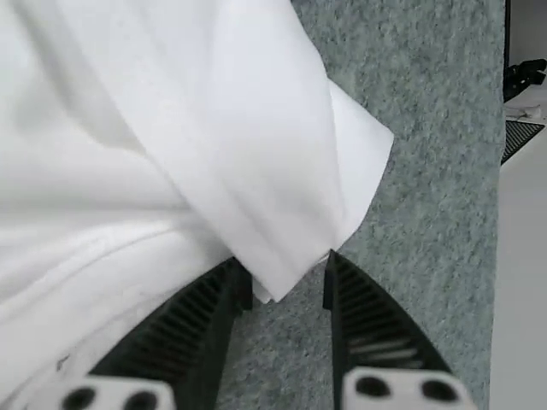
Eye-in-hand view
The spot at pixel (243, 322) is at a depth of 16.2 cm.
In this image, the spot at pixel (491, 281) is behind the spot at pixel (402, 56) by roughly 11.3 cm.
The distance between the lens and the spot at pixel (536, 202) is 52.3 cm.
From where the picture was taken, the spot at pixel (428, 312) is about 24.7 cm away.
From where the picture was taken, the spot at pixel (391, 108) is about 17.9 cm away.
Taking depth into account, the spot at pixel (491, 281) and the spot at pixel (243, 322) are 21.5 cm apart.
